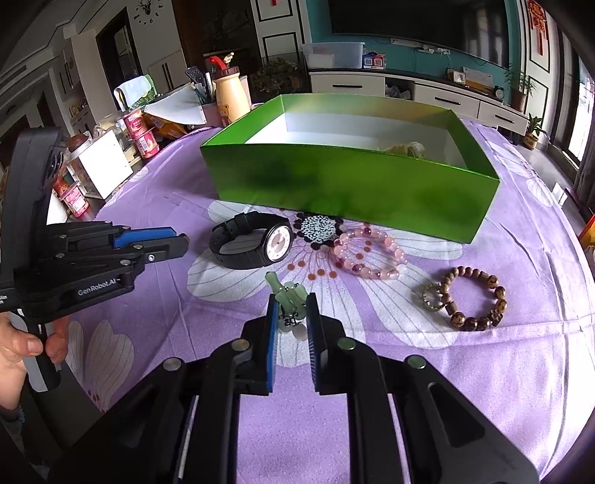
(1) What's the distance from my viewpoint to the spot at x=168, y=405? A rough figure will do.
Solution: The camera is 4 centimetres from the spot at x=168, y=405.
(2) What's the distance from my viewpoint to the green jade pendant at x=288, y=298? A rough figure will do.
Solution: The camera is 12 centimetres from the green jade pendant at x=288, y=298.
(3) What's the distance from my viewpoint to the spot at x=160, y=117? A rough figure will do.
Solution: The camera is 37 centimetres from the spot at x=160, y=117.
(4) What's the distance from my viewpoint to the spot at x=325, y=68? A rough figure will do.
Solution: The camera is 145 centimetres from the spot at x=325, y=68.
